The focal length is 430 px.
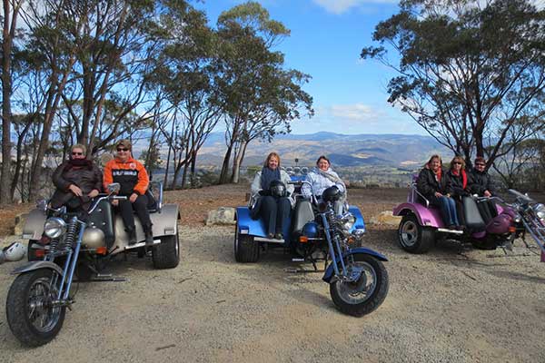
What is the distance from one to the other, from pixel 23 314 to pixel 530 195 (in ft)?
62.0

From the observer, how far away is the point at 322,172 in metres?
5.98

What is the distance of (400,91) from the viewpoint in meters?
19.5

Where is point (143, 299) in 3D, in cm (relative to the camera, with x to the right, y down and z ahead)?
(-126, 114, 417)

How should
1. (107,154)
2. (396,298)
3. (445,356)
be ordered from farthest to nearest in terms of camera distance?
(107,154), (396,298), (445,356)

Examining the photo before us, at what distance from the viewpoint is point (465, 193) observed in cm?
621

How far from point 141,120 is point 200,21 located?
24.7 ft

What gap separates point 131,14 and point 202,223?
10574 millimetres

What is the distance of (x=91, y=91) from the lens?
669 inches

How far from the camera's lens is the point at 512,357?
10.1ft

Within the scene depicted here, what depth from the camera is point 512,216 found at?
5.66 meters

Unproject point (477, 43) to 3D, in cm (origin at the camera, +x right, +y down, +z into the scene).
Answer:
(760, -514, 1595)

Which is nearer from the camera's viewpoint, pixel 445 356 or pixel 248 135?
pixel 445 356

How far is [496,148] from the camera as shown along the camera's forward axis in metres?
18.8

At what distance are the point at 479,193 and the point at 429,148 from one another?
51939mm

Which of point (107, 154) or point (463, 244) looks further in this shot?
point (463, 244)

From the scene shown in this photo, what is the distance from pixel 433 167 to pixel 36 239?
210 inches

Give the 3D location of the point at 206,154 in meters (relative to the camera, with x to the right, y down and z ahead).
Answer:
(-5.79, -2.36, 37.81)

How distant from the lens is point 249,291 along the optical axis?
4434mm

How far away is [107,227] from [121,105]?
19070mm

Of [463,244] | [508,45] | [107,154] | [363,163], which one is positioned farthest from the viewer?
[363,163]

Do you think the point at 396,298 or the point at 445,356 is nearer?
the point at 445,356

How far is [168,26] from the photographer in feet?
54.6
